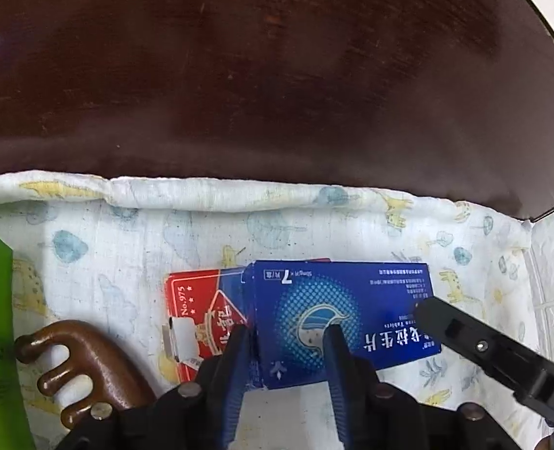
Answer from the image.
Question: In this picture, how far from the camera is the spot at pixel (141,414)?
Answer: 0.067 m

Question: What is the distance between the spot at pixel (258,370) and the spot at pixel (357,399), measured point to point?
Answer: 0.050 m

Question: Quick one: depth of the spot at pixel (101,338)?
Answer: 0.114 m

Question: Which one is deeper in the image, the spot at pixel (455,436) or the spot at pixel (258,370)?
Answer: the spot at pixel (258,370)

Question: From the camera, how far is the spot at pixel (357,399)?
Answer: 0.070 m

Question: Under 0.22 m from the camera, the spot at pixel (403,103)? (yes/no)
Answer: yes

